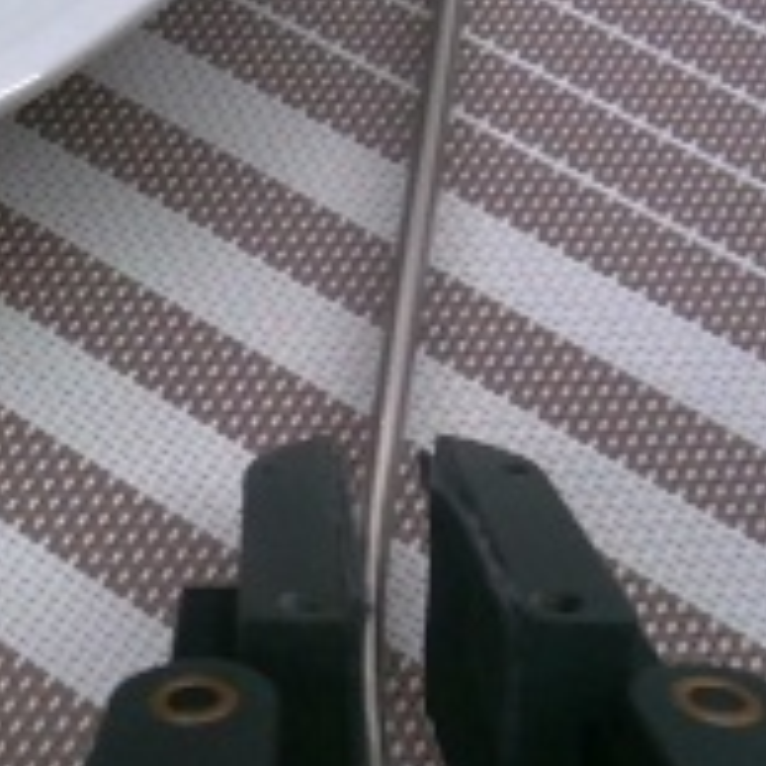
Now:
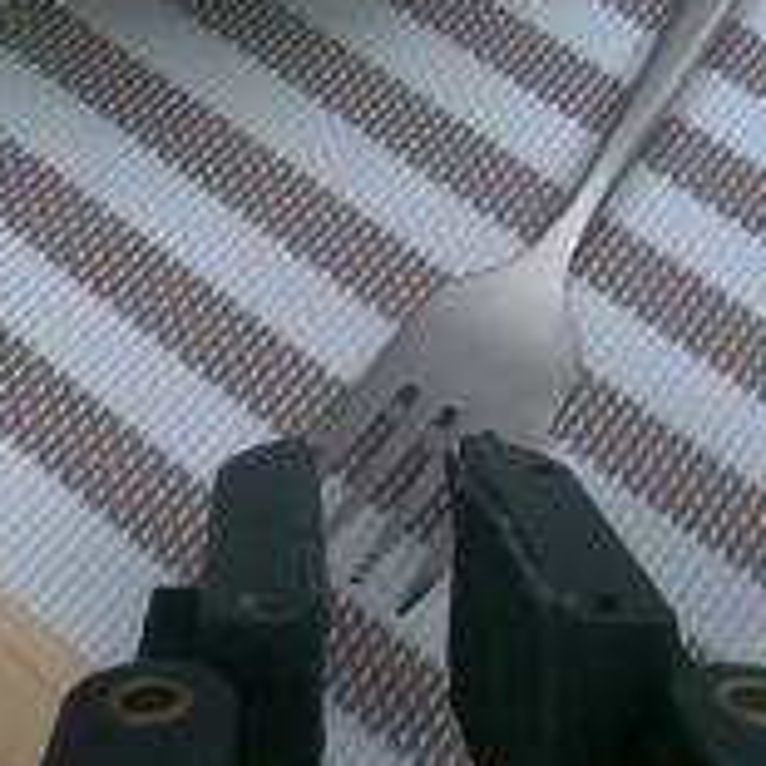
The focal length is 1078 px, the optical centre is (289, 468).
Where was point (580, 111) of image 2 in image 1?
[218, 409]
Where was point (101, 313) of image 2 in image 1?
out of view
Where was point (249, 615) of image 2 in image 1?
on the gripper
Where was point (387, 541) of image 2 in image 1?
out of view
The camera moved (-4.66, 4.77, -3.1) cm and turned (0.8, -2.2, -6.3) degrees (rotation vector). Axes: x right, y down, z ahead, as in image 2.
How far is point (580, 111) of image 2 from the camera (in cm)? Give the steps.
Match in image 1: (218, 409)
Lens distortion: small
Corrected for the turn = (218, 409) rotated by (-0.8, 2.2, 6.3) degrees = (265, 419)
Parallax in x = 265 - 580 = -315 px
Pixels from centre = 265 - 289 = -24 px
Depth = (focal length * move right - pixels from centre * move ahead) / parallax = (1078 * (-4.66) - (-24) * (-3.1)) / (-315) = (-5023.48 - 74.4) / (-315) = -5097.88 / (-315) = 16.2 cm
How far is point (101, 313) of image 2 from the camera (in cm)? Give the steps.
Match in image 1: out of view, so can't triangulate
Estimated depth ~ 14.4 cm
